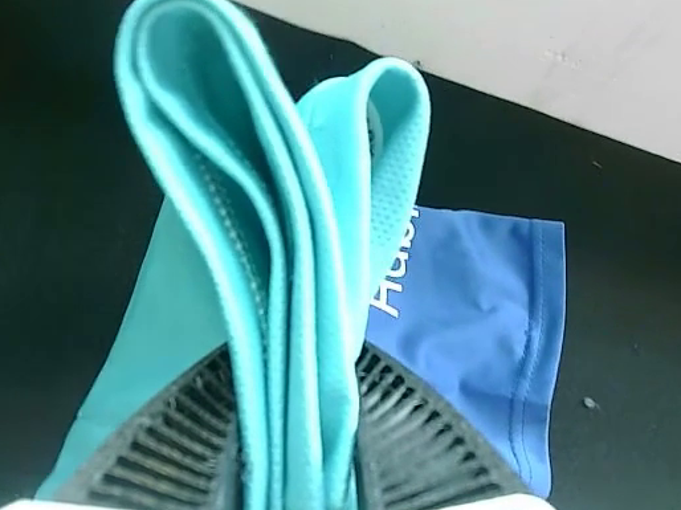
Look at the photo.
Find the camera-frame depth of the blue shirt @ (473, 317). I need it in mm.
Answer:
303
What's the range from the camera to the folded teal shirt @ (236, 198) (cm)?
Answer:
11.2
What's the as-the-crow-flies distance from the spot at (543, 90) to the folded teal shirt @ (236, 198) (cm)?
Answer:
36.3
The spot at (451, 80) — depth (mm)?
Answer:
426
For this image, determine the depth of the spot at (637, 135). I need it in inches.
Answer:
17.9
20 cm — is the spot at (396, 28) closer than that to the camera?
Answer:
no
